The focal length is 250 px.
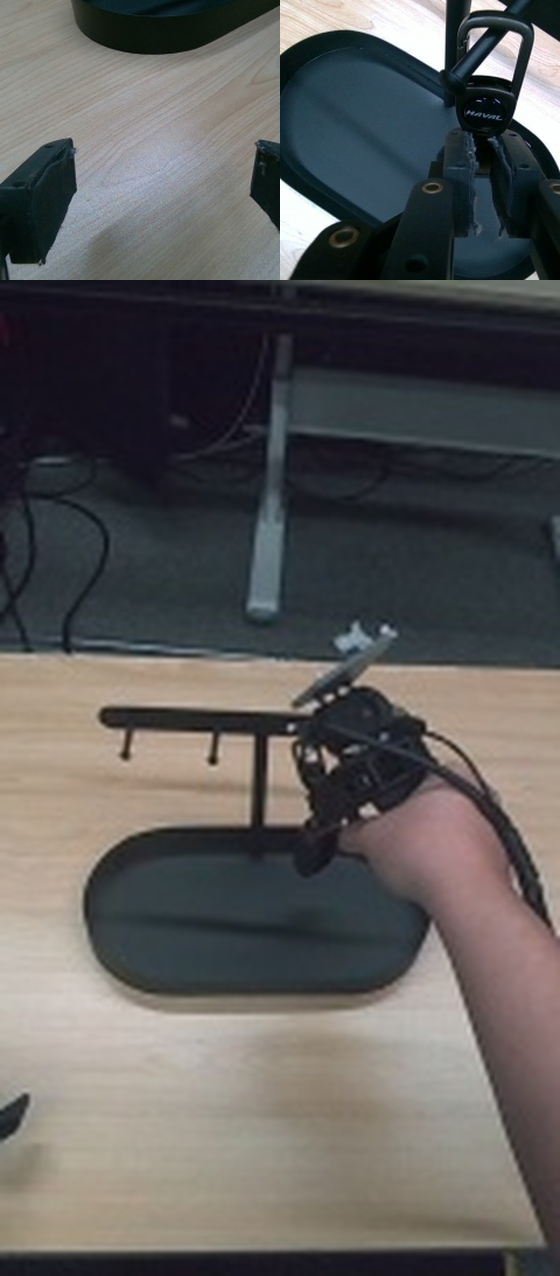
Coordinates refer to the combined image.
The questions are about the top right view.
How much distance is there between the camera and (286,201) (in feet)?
0.850

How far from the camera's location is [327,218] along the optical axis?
0.253m

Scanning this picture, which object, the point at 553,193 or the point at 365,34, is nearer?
the point at 553,193

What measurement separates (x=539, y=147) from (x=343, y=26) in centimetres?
23.7

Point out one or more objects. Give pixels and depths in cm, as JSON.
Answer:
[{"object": "black key fob", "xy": [484, 111], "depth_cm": 8.5}]

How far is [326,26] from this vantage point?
284mm

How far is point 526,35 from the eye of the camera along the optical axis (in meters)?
0.080

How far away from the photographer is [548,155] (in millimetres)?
214

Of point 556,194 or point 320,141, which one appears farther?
point 320,141

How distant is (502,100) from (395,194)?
188 millimetres

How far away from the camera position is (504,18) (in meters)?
0.079

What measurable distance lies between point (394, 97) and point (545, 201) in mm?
216

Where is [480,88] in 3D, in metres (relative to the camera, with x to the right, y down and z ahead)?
(0.020, -0.017, 0.082)

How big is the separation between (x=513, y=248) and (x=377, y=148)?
164 millimetres

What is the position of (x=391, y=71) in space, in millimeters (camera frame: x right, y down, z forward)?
(-28, -70, 268)

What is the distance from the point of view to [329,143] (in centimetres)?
26.3

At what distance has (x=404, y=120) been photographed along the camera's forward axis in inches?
10.21

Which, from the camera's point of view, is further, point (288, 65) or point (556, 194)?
point (288, 65)
